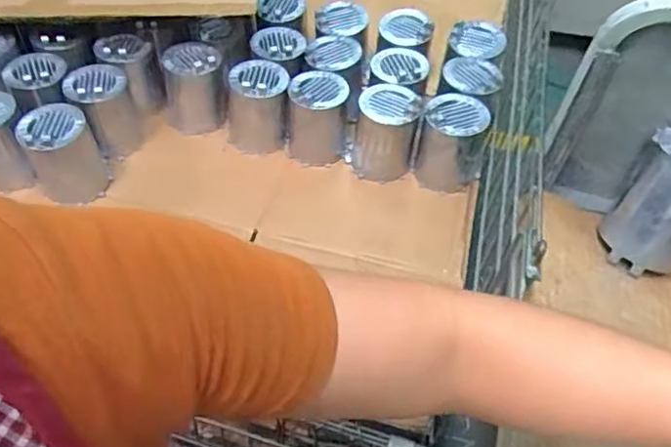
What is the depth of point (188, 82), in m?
0.894
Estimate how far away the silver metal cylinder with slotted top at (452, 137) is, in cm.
83.7
